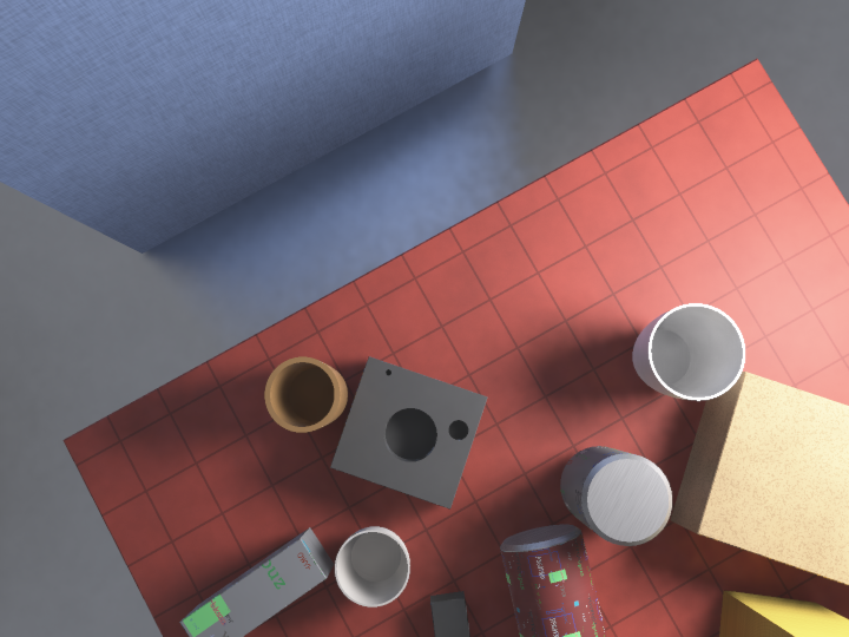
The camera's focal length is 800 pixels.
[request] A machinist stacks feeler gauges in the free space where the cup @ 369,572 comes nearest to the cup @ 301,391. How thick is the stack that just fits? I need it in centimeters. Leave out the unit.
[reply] 9.7
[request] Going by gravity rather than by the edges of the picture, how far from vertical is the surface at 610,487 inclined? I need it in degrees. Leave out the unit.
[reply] 90
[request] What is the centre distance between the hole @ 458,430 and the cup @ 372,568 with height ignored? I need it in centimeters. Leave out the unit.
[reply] 14.0
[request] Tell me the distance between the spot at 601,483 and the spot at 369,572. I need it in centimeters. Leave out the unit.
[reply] 24.0
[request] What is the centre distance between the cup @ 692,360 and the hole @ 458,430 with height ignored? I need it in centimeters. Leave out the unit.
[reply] 20.7
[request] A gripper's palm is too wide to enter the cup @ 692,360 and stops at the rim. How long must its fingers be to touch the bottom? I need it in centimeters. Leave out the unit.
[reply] 9.7
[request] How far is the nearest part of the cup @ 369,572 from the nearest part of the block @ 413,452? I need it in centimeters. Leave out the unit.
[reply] 3.6
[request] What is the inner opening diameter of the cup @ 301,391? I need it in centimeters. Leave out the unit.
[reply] 5.4
